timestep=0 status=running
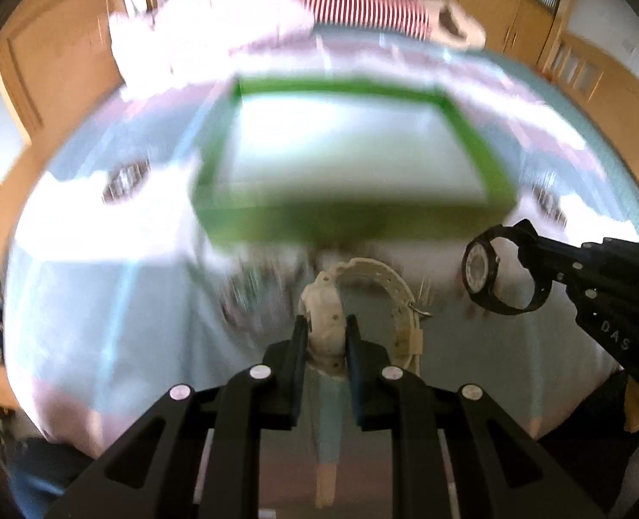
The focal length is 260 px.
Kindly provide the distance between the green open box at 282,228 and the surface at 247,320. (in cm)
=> About 7.8 centimeters
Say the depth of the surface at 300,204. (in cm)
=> About 17.9 centimeters
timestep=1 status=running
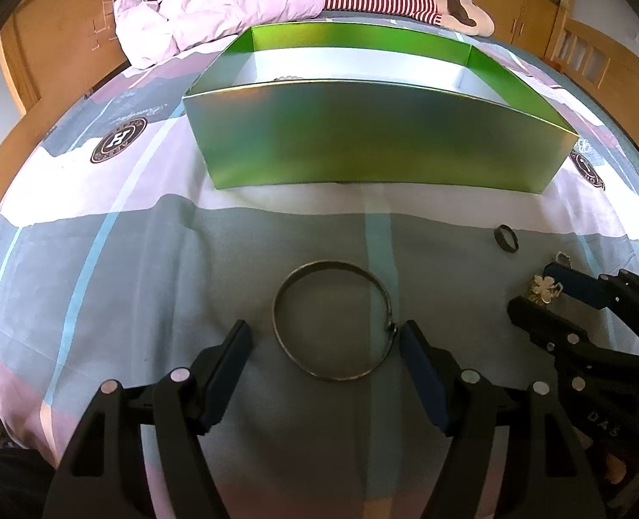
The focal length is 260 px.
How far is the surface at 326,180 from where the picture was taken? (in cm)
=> About 16.4 centimeters
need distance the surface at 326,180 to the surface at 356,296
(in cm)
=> About 7.9 centimeters
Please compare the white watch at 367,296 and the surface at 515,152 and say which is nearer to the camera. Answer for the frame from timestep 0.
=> The white watch at 367,296
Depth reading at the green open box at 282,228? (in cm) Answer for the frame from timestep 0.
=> About 20.4 centimeters
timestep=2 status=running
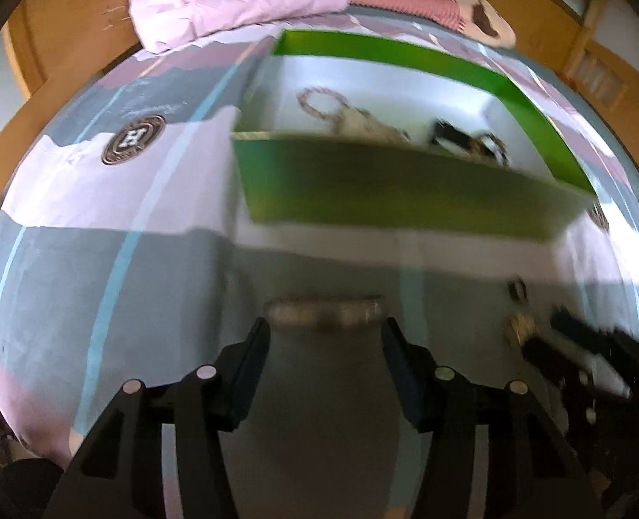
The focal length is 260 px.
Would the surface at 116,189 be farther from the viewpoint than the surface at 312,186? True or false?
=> True
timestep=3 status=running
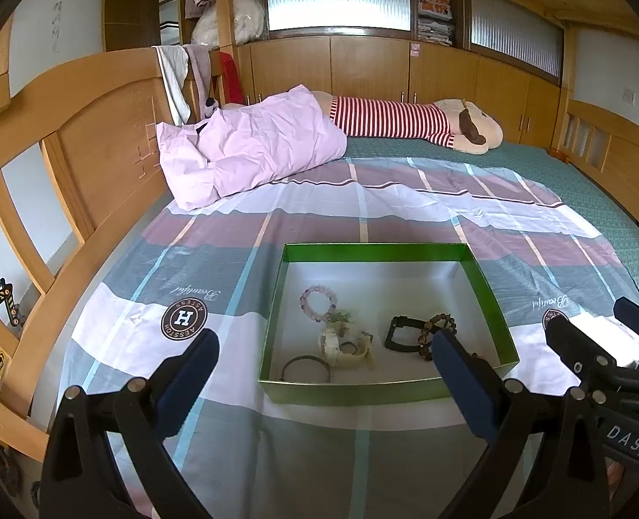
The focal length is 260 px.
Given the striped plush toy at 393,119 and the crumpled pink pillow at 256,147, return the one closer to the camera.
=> The crumpled pink pillow
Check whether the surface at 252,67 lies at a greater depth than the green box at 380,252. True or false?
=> True
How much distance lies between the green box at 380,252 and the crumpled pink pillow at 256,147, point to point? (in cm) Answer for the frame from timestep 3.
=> About 45.9 centimeters
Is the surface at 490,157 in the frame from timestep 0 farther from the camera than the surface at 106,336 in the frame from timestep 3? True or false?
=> False
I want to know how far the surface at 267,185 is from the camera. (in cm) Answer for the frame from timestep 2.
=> About 13.5 centimeters
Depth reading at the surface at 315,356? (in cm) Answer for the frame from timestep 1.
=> About 11.5 centimeters
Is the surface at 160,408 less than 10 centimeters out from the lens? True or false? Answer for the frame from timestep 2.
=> True
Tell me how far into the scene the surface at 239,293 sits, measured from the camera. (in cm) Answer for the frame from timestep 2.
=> About 14.4 centimeters
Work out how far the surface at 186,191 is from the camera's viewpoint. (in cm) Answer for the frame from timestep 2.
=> About 17.8 centimeters
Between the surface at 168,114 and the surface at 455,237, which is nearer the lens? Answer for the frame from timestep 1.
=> The surface at 455,237
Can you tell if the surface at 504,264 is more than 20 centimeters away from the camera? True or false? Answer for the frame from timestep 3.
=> True
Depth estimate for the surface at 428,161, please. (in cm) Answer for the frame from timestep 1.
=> About 14.9 centimeters
